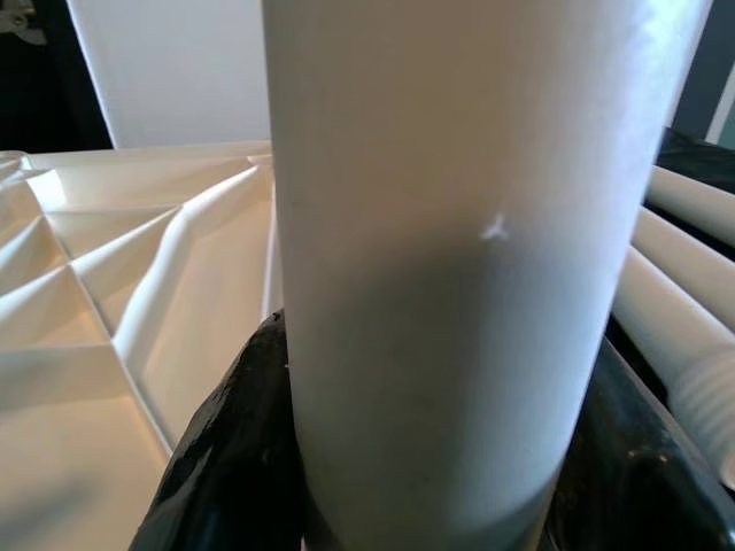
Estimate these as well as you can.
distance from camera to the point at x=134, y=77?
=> about 57.3 cm
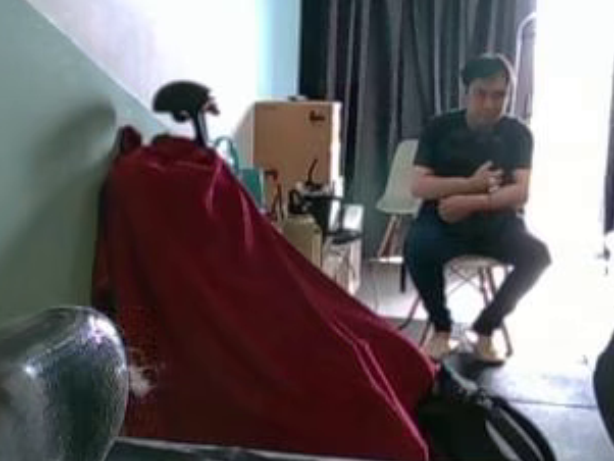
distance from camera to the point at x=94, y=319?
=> about 9.7 cm
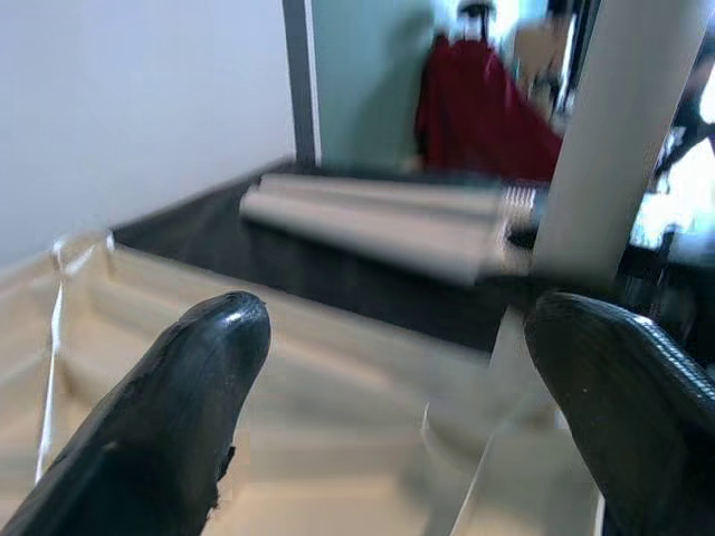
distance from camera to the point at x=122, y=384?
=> about 6.4 cm
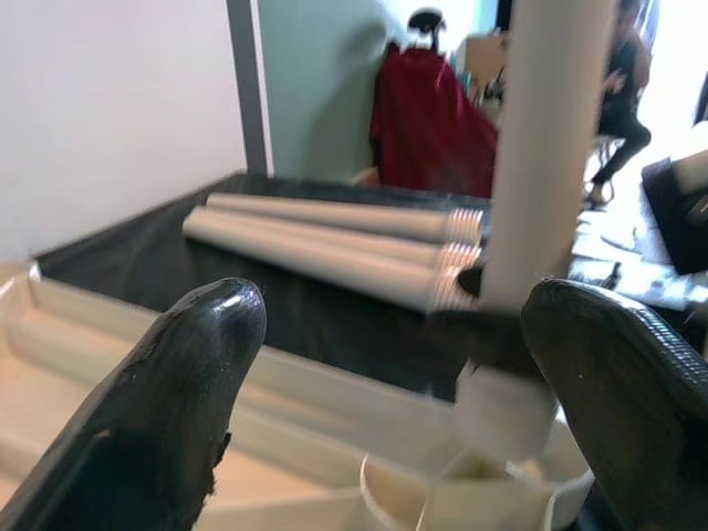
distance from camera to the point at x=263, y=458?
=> about 27.2 cm
